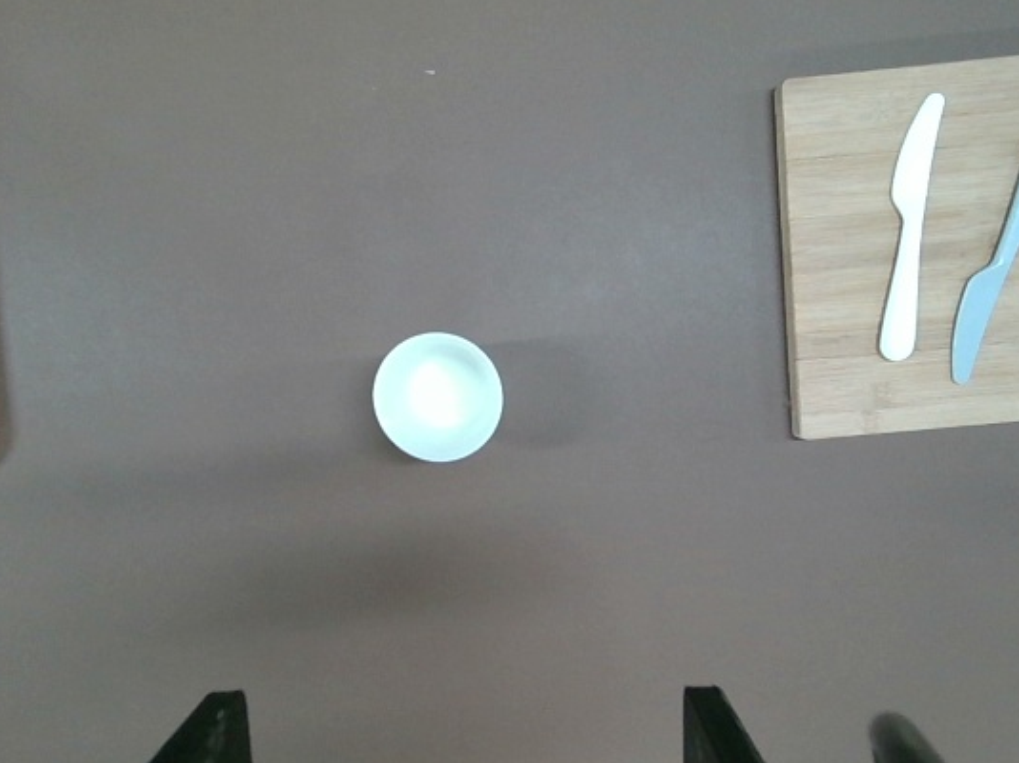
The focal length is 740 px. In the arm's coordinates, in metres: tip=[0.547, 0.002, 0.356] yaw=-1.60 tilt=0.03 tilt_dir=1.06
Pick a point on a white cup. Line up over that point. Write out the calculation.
White cup: at (439, 399)
Where the gripper would land: (509, 464)
Gap right in the picture ≈ -0.040 m
Gap up in the picture ≈ 0.049 m
Picture right, in the arm's axes = (cos(yaw), sin(yaw)) = (cos(-1.60), sin(-1.60)) = (-0.029, -1.000)
Picture up, in the arm's axes = (-sin(yaw), cos(yaw)) = (1.000, -0.029)
Move = gap right × picture right + gap up × picture up = -0.040 × (-0.029, -1.000) + 0.049 × (1.000, -0.029) = (0.050, 0.039) m
Target = tip + move = (0.547, 0.002) + (0.050, 0.039) = (0.597, 0.041) m
Distance to move = √(0.050² + 0.039²) = 0.063 m
Lined up to begin with (within 0.02 m)? 0.063 ≥ 0.02, so no
